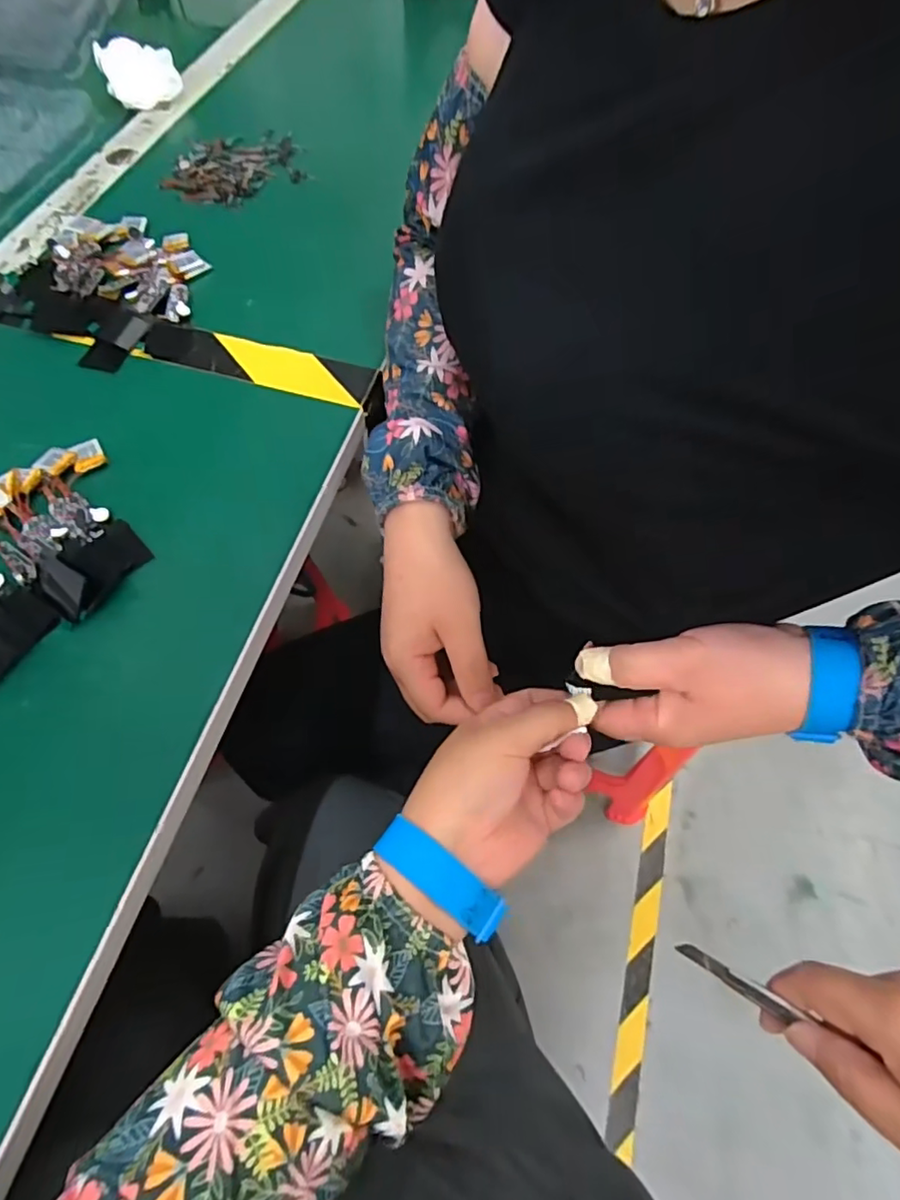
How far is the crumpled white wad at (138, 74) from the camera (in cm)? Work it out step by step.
Edge pixels: (101, 73), (180, 73)
Actual span ≈ 7.6 cm
Span in pixels = 180 − 101 = 79 px
Focal length ≈ 580 px
Depth = focal length × actual span / span in pixels = 580 × 7.6 / 79 = 55.8 cm
